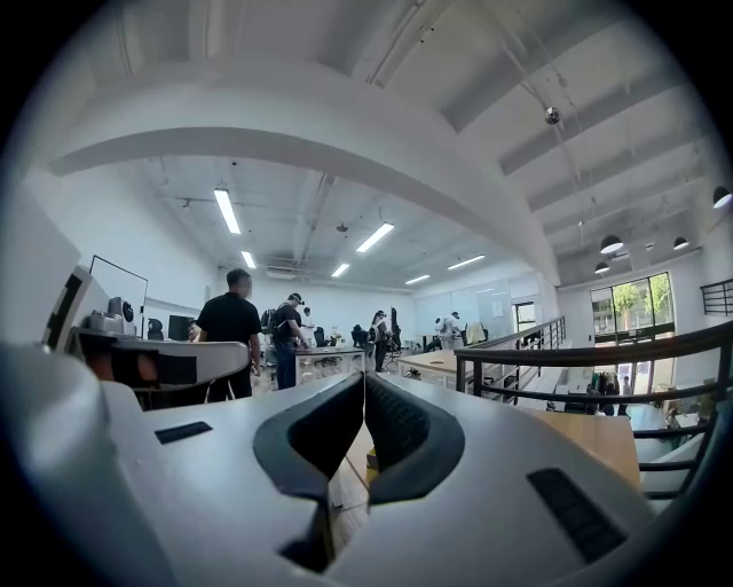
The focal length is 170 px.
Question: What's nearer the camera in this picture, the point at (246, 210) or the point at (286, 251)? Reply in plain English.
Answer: The point at (246, 210) is nearer.

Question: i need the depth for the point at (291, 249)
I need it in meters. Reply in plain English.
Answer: 4.94 m.

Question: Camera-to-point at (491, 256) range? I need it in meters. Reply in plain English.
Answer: I'd estimate 4.93 m.

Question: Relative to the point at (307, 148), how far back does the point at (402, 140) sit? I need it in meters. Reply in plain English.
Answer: Approximately 0.30 m.

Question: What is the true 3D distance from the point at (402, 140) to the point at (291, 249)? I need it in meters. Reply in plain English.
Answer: I'd say 4.61 m.

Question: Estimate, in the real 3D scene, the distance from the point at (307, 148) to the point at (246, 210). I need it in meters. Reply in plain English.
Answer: ~3.19 m

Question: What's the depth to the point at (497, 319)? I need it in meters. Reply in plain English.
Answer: The depth is 4.52 m.

